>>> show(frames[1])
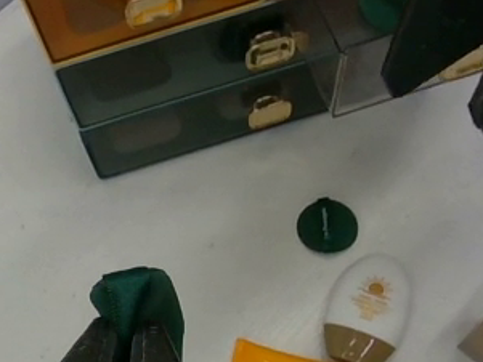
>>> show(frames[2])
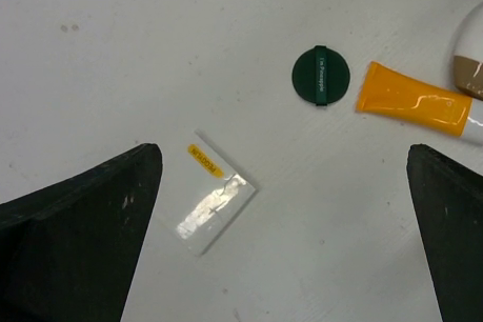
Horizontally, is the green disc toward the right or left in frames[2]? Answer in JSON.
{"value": "right"}
